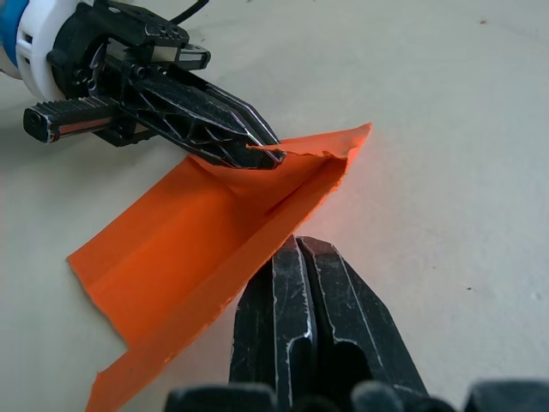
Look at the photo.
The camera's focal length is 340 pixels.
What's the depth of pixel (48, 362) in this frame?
Around 0.128 m
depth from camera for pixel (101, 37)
Around 0.147 m
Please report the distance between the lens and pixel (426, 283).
Around 0.117 m
